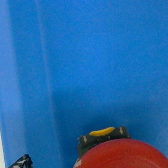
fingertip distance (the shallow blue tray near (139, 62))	0.074m.
